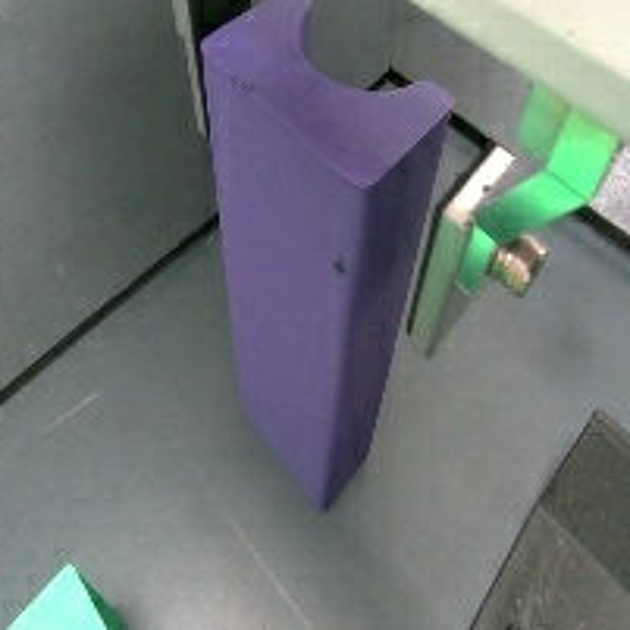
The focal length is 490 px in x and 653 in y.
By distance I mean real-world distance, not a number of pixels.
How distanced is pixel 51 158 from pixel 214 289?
0.098m

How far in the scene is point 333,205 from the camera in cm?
11.3

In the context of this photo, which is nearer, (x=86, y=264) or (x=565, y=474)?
(x=565, y=474)

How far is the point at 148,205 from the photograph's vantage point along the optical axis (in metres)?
0.269

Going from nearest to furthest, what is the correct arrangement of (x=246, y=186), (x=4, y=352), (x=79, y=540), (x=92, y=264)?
(x=246, y=186)
(x=79, y=540)
(x=4, y=352)
(x=92, y=264)

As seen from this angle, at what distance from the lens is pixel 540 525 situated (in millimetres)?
220

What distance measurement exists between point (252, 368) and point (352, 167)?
0.364 feet

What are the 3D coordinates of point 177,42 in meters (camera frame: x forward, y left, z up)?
(0.272, 0.079, 0.117)

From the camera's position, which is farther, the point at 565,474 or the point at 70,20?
the point at 70,20

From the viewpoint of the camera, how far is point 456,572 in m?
0.215

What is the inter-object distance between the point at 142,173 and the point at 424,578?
20.9cm

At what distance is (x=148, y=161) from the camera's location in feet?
0.878

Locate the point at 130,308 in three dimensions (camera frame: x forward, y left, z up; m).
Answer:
(0.268, 0.103, 0.003)

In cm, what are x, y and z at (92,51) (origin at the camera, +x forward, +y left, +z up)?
(24.8, 11.7, 10.4)

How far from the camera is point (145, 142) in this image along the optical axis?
0.266m

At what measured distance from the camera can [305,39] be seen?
5.44 inches

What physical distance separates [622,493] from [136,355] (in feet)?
0.755

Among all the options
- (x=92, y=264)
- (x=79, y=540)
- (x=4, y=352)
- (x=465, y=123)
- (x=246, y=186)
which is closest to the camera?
(x=246, y=186)

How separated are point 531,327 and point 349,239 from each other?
0.197m

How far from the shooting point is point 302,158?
0.114 metres

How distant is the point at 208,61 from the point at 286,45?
0.82 inches

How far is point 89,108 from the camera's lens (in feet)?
0.815

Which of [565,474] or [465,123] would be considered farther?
[465,123]
